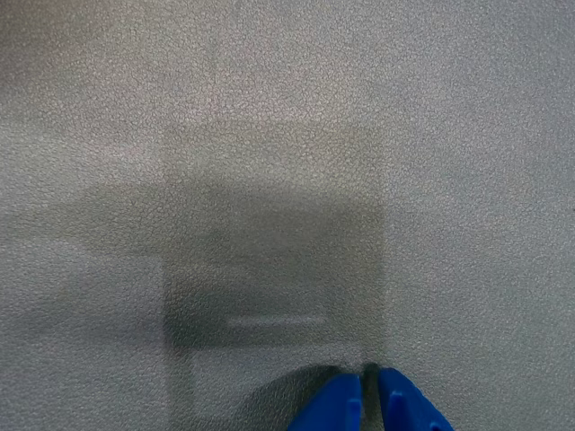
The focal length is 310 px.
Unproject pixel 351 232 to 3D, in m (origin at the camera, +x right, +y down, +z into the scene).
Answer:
(0.014, 0.003, 0.068)

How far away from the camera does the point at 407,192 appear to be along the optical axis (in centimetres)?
6.9

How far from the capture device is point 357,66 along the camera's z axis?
6.8 cm

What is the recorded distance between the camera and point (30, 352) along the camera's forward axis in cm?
6.3

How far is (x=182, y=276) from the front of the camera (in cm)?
6.5

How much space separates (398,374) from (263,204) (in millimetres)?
47

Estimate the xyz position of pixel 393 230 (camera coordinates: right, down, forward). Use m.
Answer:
(0.024, 0.002, 0.069)

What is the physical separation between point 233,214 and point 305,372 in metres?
0.038

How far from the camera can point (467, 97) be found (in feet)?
0.230

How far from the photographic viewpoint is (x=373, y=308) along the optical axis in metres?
0.069

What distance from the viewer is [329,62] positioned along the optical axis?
0.067 m

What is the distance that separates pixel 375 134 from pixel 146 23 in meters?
0.053

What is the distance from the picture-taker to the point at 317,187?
68mm

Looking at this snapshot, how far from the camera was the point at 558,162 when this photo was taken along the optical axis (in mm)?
72

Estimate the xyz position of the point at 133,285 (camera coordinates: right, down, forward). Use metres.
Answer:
(-0.031, 0.013, 0.065)

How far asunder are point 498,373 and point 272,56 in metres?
0.088

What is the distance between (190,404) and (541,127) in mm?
100

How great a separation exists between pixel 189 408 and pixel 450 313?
0.061 metres
